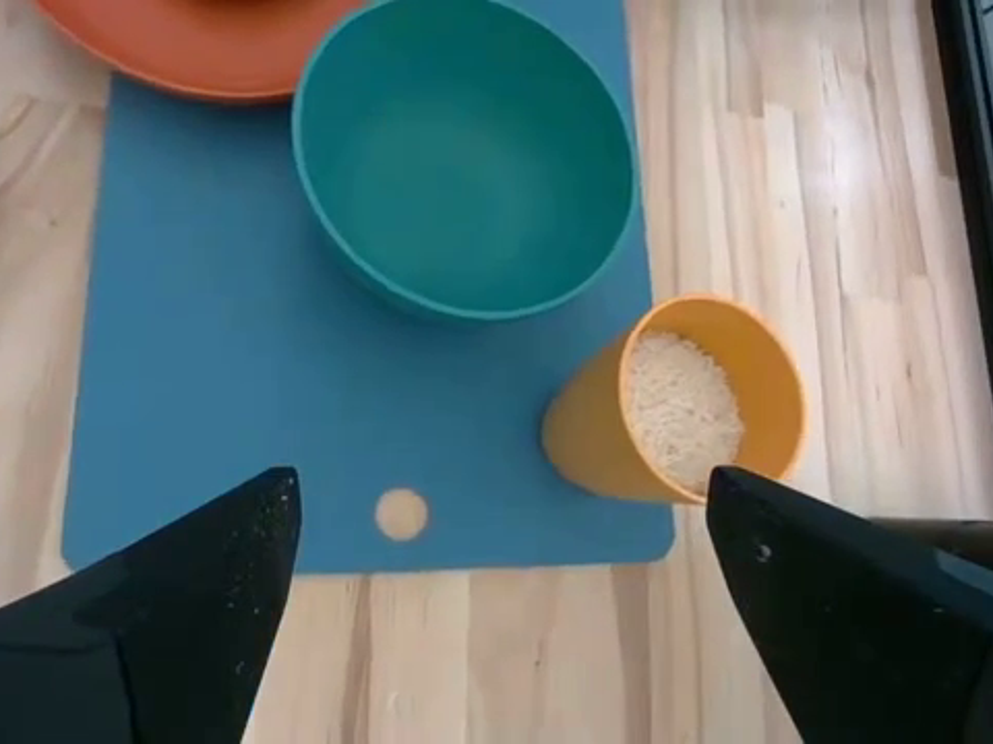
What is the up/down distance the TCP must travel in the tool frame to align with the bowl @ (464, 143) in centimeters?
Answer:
Approximately 4.8 centimeters up.
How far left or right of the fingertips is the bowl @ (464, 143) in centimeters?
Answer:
Around 0.4 centimeters left.
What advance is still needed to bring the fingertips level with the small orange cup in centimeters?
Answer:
Approx. 14.2 centimeters.
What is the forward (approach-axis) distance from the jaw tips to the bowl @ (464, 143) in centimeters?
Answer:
About 26.0 centimeters, forward only.
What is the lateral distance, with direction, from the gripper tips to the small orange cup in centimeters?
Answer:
For the small orange cup: 4.4 centimeters right.
